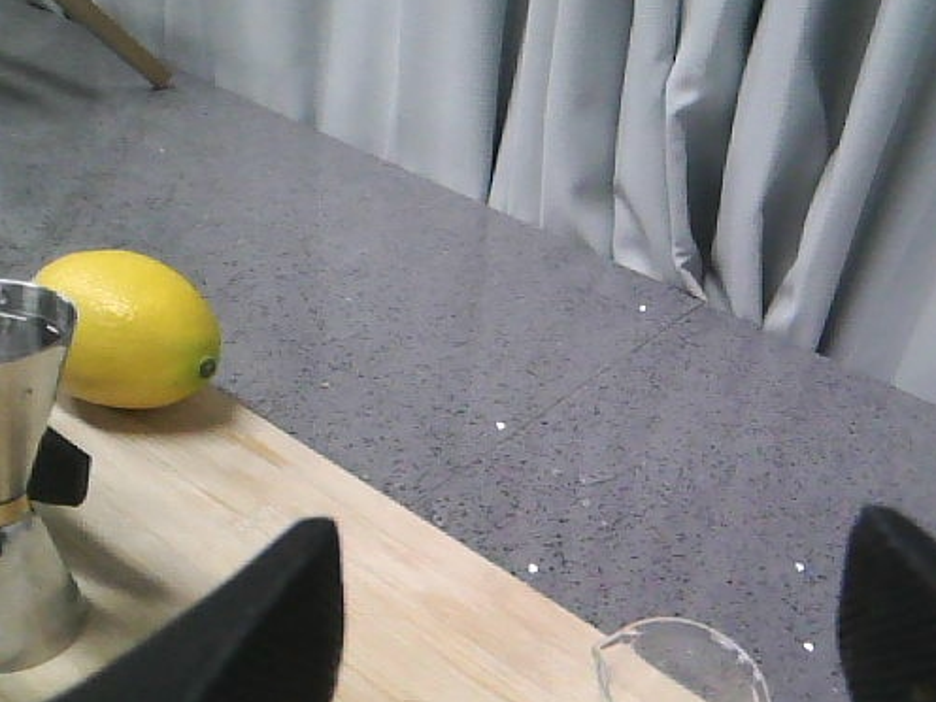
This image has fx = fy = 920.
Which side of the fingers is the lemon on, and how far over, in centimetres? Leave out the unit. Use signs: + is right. -18.1
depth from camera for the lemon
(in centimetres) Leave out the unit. 37.5
